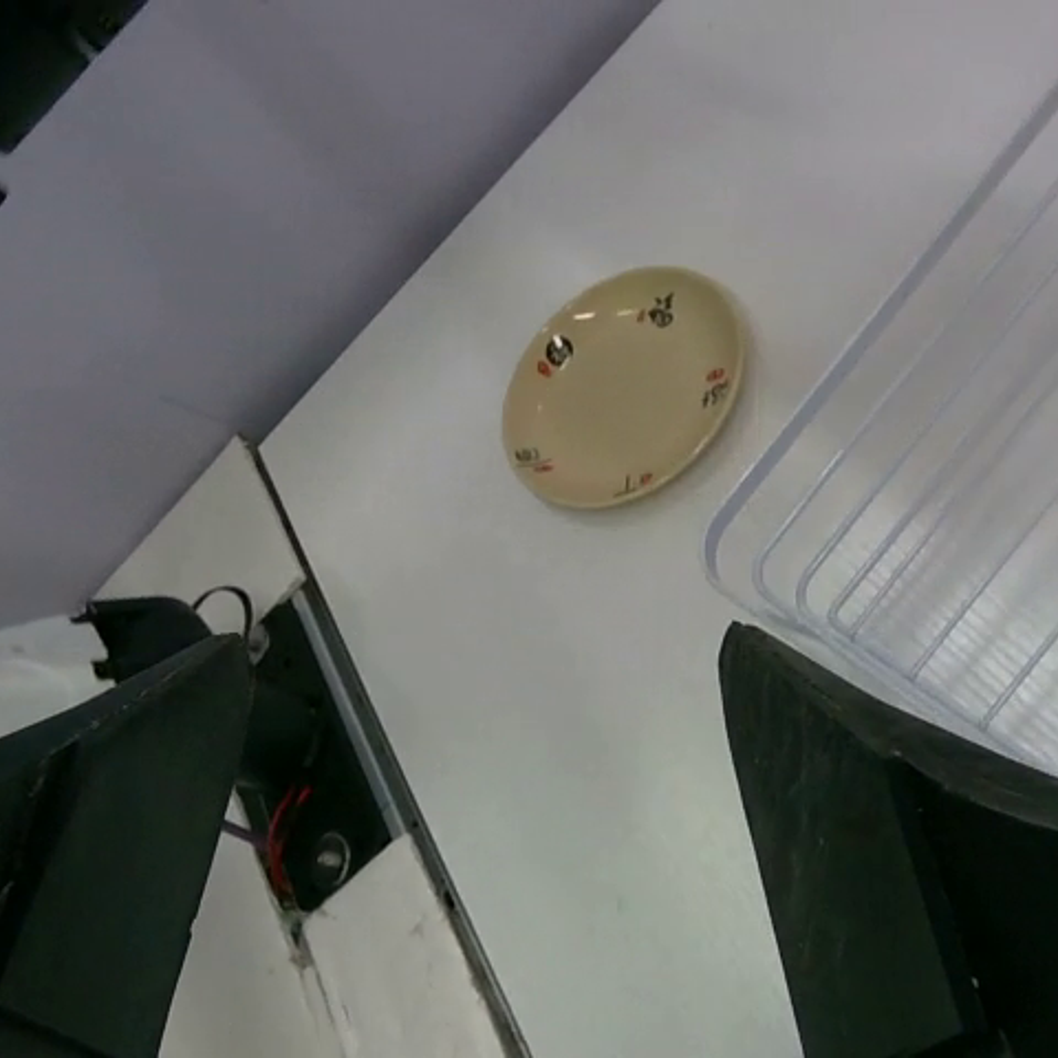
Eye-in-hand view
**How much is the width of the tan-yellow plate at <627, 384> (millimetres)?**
Close to 151 millimetres.

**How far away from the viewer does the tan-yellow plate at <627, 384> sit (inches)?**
The depth is 19.5 inches.

